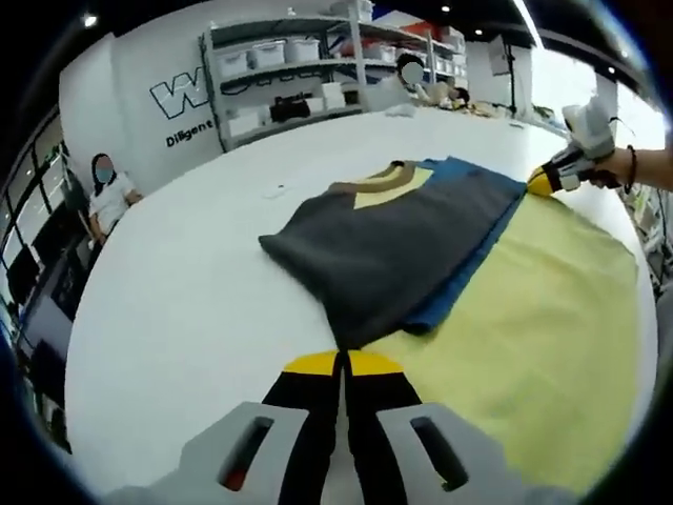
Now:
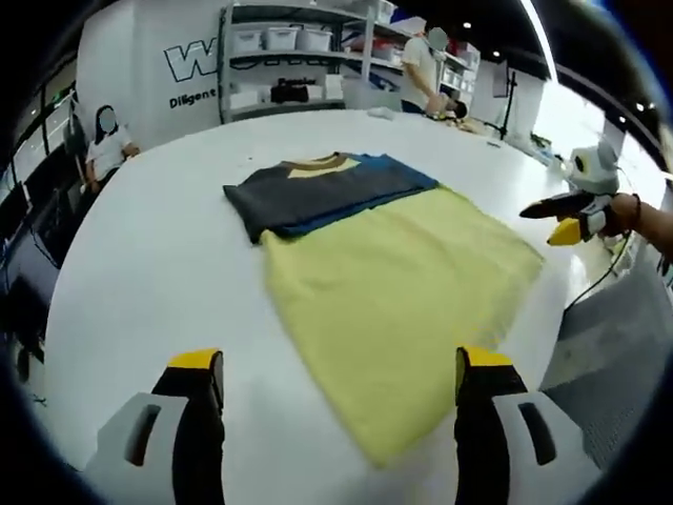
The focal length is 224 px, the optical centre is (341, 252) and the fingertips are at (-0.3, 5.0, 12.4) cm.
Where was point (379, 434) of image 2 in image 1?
out of view
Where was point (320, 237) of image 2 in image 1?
[467, 311]
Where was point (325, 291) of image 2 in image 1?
[518, 416]
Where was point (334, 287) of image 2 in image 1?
[521, 402]
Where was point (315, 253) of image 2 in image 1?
[476, 346]
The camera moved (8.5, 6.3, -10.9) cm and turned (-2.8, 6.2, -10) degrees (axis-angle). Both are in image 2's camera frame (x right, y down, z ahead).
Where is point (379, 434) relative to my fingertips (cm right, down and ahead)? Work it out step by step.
Match in image 1: out of view, so can't triangulate
Depth by eye ~ 10.7 cm
Right of the camera ~ 2.4 cm
Down from the camera ~ 11.7 cm
From the fingertips = (right, down, depth) - fingertips = (2.4, 11.7, 10.7) - (-0.3, 5.0, 12.4) = (2.7, 6.7, -1.7) cm
Between the fingers? no
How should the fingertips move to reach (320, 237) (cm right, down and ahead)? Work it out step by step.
Match in image 1: (467, 311)
Lens distortion: too large to triangulate
Depth by eye ~ 24.2 cm
Right of the camera = (x - centre x) * depth / focal length = (320 - 341) * 24.2 / 224 = -2.3 cm
Down from the camera = (y - centre y) * depth / focal length = (237 - 252) * 24.2 / 224 = -1.6 cm
From the fingertips = (right, down, depth) - fingertips = (-2.3, -1.6, 24.2) - (-0.3, 5.0, 12.4) = (-2.0, -6.6, 11.8) cm
Between the fingers? no
